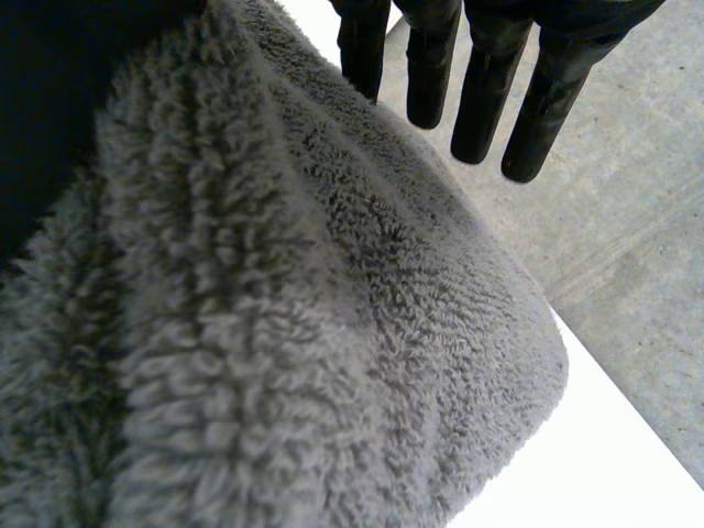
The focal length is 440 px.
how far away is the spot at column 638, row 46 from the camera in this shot 58.7 centimetres
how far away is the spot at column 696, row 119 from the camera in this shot 53.9 centimetres
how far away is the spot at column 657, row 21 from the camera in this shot 57.7 centimetres
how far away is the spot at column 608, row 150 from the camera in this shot 59.3 centimetres
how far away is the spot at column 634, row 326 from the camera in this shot 55.0 centimetres
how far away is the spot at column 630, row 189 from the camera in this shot 57.1 centimetres
